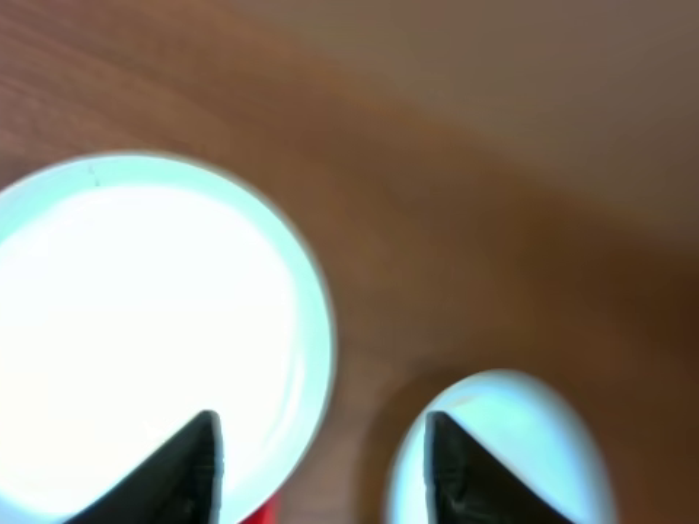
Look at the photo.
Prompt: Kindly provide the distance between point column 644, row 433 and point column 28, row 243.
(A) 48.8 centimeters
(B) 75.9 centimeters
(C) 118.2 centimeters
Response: (A)

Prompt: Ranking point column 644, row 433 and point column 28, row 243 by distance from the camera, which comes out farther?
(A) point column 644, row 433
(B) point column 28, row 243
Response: (A)

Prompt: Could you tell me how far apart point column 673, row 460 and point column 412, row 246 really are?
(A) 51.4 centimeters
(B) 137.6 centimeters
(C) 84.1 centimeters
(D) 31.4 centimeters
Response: (D)

